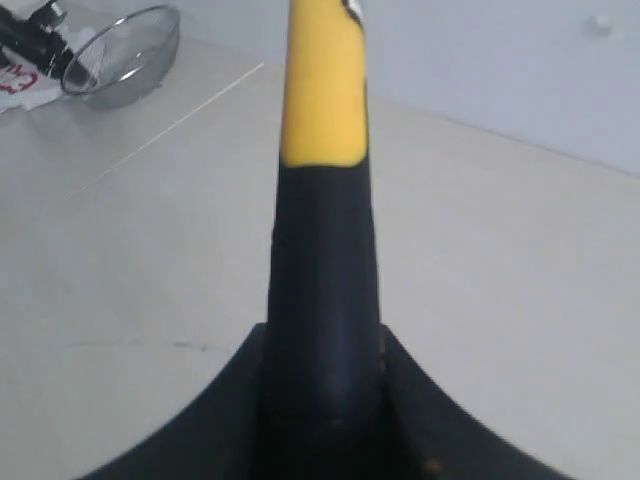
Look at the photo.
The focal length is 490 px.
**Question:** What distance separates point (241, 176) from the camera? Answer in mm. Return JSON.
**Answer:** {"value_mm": 641}

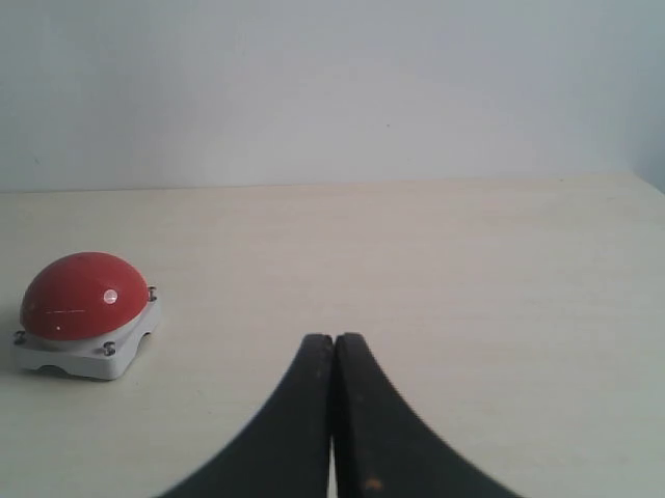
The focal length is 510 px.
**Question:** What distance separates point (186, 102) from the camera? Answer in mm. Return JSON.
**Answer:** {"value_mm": 653}

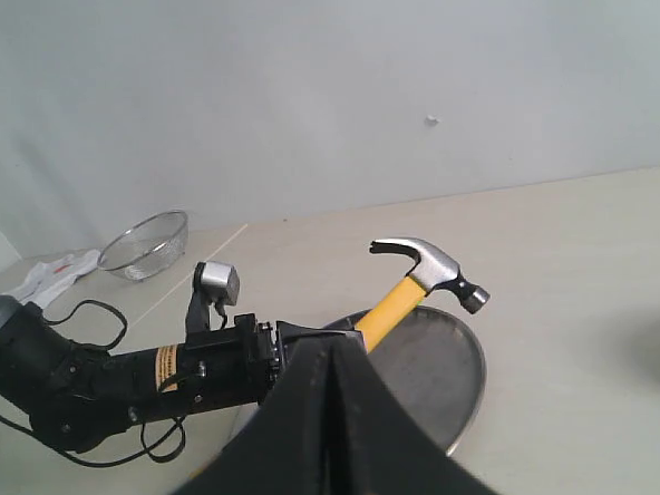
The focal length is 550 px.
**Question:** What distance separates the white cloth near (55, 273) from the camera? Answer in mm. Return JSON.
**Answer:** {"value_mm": 1488}

